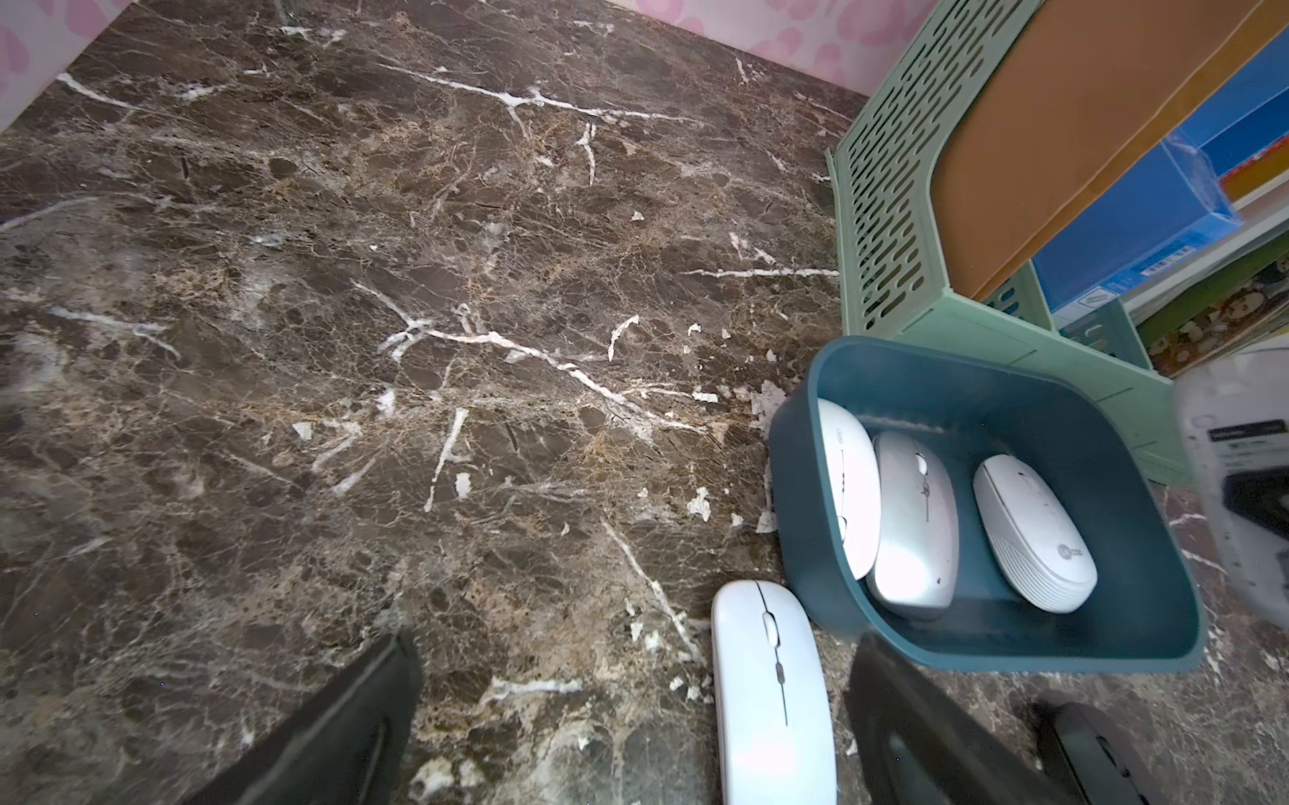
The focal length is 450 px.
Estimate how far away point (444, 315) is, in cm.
27.7
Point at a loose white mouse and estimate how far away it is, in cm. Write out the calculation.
Location: (767, 696)
Opposite edges: (716, 697), (826, 689)
Span in the image = sqrt((826 - 716)**2 + (697 - 689)**2) = 110 px
Actual span ~ 5.5 cm
Depth = focal length * actual span / span in the image = 450 * 5.5 / 110 = 22.5 cm
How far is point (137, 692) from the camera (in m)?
0.175
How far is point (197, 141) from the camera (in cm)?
28.2
